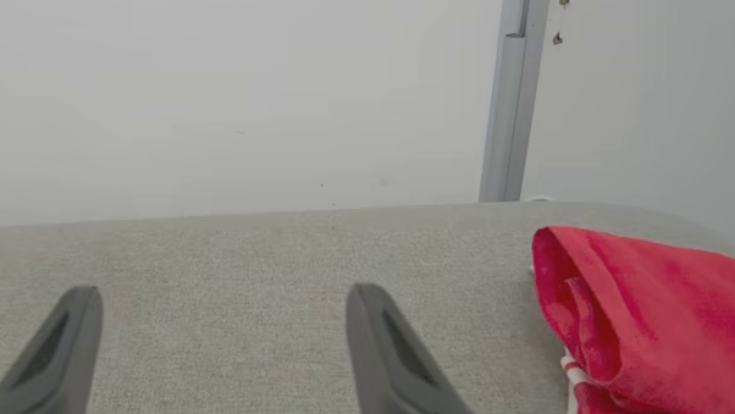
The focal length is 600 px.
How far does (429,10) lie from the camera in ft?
2.03

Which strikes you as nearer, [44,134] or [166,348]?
[166,348]

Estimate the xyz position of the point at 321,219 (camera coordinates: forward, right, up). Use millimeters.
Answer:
(455, -34, -9)

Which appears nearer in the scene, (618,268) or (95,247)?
(618,268)

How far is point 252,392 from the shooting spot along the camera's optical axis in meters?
0.28

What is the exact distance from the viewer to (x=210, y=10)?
1.844ft

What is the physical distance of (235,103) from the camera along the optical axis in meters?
0.61

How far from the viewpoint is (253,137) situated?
2.074 ft

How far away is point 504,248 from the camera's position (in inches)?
16.87

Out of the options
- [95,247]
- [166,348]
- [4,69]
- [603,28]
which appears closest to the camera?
[166,348]

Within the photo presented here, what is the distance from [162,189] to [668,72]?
54.5cm

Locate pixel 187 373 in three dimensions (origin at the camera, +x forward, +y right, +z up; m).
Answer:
(0.288, -0.088, -0.083)

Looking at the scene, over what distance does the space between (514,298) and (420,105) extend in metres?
0.33

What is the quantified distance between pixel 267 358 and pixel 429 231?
0.18 meters

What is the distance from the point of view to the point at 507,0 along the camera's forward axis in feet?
2.07

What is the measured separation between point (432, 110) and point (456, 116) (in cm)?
2.7

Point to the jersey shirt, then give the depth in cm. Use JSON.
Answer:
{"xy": [723, 359], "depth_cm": 28.8}

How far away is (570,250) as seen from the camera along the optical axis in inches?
12.74
